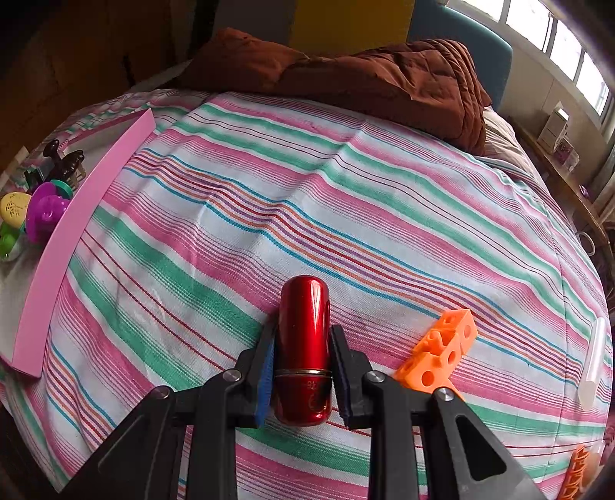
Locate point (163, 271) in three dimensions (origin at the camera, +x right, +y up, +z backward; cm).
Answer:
(-8.5, -0.2, -12.6)

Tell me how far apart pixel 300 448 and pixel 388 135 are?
296 millimetres

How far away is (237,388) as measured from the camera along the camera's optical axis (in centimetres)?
7.2

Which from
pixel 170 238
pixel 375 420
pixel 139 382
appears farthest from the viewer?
pixel 170 238

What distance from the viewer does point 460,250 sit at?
159mm

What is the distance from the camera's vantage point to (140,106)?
0.267 m

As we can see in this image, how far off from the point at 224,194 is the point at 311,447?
168mm

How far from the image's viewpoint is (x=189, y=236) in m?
0.139

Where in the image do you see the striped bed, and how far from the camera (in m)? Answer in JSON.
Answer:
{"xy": [345, 199], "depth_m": 0.170}

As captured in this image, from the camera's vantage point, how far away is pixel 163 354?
0.104 meters

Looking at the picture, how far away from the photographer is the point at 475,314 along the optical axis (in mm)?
132

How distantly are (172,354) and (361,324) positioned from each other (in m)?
0.104

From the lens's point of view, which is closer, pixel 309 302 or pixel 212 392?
pixel 212 392

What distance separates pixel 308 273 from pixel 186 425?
0.102 meters

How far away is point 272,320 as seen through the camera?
4.66 inches

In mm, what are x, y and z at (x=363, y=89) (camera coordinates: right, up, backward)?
(77, 222, -225)

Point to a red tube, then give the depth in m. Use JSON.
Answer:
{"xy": [304, 342], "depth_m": 0.100}

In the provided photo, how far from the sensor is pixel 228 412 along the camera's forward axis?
0.204 feet

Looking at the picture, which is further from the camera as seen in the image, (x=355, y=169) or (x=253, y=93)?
(x=253, y=93)
